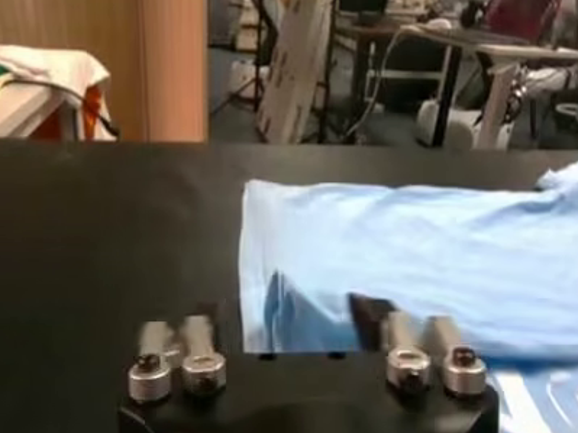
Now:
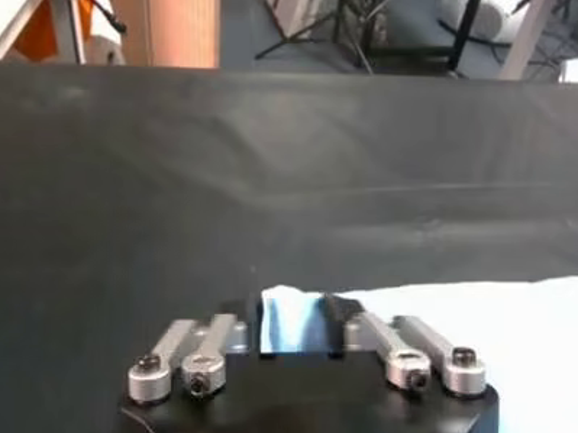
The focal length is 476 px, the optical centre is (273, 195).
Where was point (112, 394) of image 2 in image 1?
[67, 312]
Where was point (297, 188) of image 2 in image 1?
[225, 208]
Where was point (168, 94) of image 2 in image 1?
[138, 157]
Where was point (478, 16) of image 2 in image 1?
[448, 132]
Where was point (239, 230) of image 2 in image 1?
[176, 230]
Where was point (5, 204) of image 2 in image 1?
[6, 216]
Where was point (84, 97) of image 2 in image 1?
[74, 158]
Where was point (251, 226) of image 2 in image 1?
[185, 228]
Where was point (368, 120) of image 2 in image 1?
[290, 170]
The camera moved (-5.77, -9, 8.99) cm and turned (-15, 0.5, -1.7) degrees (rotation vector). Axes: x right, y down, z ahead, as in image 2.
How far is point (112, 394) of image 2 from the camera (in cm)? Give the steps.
Same point in image 1: (67, 312)
Lens distortion: small
With the camera's turn undone = (67, 312) rotated by (15, -0.5, 1.7) degrees = (66, 179)
Disparity in y = 179 - 394 = -215 px
Pixels from centre = 179 - 195 = -16 px
Depth = (focal length · move down - pixels from centre · move ahead) / disparity = (476 · (-9) - (-16) · 8.99) / (-215) = (-4284 - (-143.84)) / (-215) = -4140.16 / (-215) = 19.3 cm
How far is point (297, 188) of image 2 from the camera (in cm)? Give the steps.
Same point in image 1: (225, 208)
Lens distortion: small
With the camera's turn undone = (225, 208) rotated by (15, -0.5, 1.7) degrees = (221, 80)
Disparity in y = 80 - 188 = -108 px
Pixels from centre = 80 - 195 = -115 px
Depth = (focal length · move down - pixels from centre · move ahead) / disparity = (476 · (-9) - (-115) · 8.99) / (-108) = (-4284 - (-1033.85)) / (-108) = -3250.15 / (-108) = 30.1 cm
